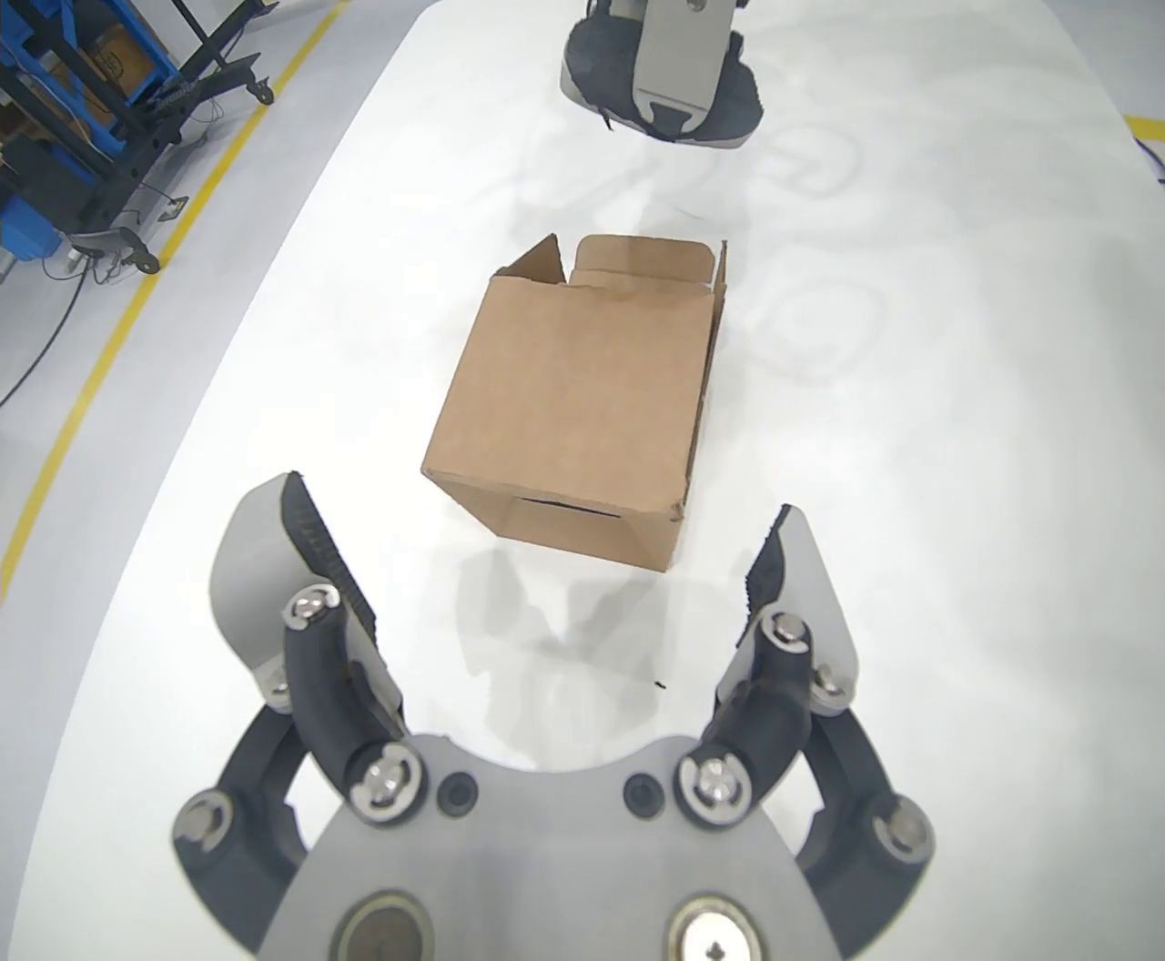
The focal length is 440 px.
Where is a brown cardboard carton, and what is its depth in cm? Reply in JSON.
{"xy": [583, 401], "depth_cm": 12.8}
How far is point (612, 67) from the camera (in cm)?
11.4
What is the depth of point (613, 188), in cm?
27.6
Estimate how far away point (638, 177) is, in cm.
27.6
